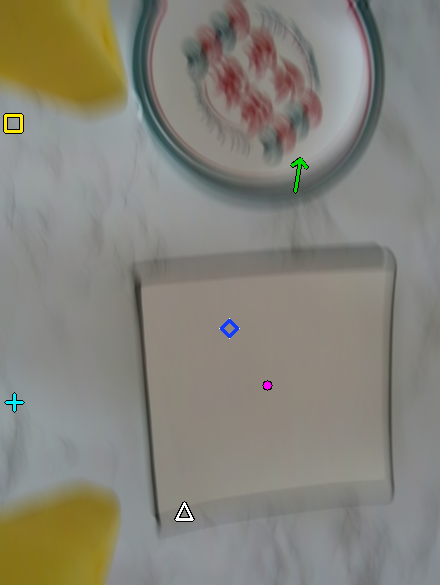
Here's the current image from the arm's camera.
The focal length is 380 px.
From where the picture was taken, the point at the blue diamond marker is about 32.2 cm away.
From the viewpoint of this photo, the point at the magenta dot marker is 33.7 cm away.
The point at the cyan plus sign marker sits 31.8 cm from the camera.
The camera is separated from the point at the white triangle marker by 31.7 cm.
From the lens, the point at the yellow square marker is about 29.8 cm away.
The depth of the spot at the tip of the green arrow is 30.0 cm.
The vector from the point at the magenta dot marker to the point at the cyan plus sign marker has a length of 21.7 cm.
